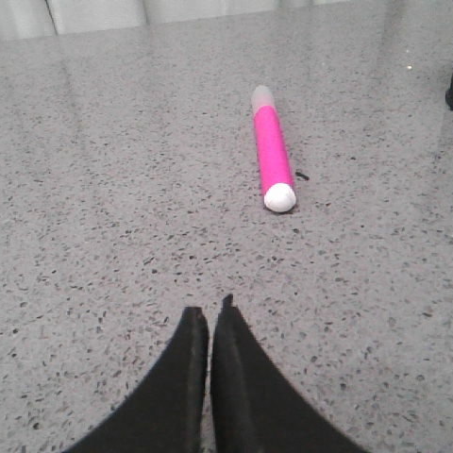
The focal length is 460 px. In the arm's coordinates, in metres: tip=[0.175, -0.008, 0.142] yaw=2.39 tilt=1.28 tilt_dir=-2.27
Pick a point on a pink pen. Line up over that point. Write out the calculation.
Pink pen: at (272, 149)
Going straight down, the gripper lands at: (230, 429)
Offset right in the image ≈ 0.029 m
Offset up in the image ≈ 0.152 m
Image right, in the arm's axes = (cos(yaw), sin(yaw)) = (cos(2.39), sin(2.39)) = (-0.731, 0.683)
Image up, in the arm's axes = (-sin(yaw), cos(yaw)) = (-0.683, -0.731)
Move = offset right × image right + offset up × image up = 0.029 × (-0.731, 0.683) + 0.152 × (-0.683, -0.731) = (-0.125, -0.091) m
Target = tip + move = (0.175, -0.008) + (-0.125, -0.091) = (0.050, -0.099) m
Distance to move = √((-0.125)² + (-0.091)²) = 0.155 m
Already lined up (within 0.02 m)? 0.155 ≥ 0.02, so no
